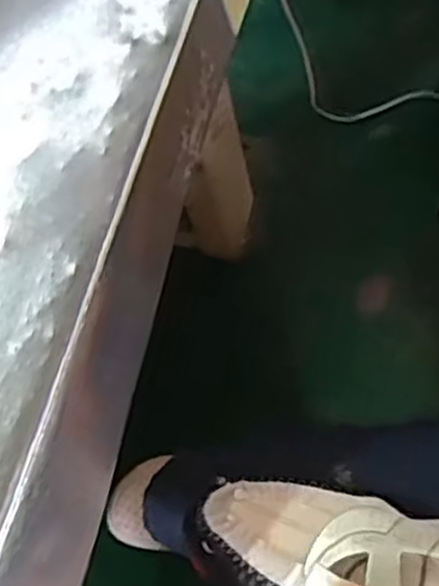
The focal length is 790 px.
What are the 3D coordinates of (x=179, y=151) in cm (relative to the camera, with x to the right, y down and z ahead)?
(-1.8, -6.6, 38.0)

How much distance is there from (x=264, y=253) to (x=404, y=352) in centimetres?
22.6

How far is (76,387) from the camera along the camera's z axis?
0.319 m

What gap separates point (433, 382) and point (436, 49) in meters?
0.450

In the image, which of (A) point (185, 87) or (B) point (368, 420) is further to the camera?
(B) point (368, 420)

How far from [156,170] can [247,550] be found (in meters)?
0.197

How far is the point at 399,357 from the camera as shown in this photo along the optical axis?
1003 millimetres

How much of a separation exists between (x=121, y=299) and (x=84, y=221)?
0.038 meters

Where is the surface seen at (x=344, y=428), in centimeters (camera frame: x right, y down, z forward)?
(15.6, 17.1, 97.6)

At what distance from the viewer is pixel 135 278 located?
0.343 meters

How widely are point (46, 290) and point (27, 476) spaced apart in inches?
3.06

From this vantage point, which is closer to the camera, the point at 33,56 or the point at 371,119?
the point at 33,56

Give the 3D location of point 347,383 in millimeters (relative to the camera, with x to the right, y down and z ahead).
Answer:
(164, 116, 1000)

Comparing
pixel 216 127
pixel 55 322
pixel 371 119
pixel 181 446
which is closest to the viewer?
pixel 55 322

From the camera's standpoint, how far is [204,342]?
101.3 cm

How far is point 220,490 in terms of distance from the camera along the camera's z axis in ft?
1.438

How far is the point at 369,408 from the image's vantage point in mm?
986

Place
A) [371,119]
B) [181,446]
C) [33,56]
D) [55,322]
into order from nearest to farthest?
1. [55,322]
2. [33,56]
3. [181,446]
4. [371,119]

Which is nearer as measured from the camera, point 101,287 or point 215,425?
point 101,287

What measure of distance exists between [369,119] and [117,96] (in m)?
0.788

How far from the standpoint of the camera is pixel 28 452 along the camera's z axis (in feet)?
1.011

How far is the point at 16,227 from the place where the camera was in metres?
0.353

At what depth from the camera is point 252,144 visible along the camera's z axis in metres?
1.126
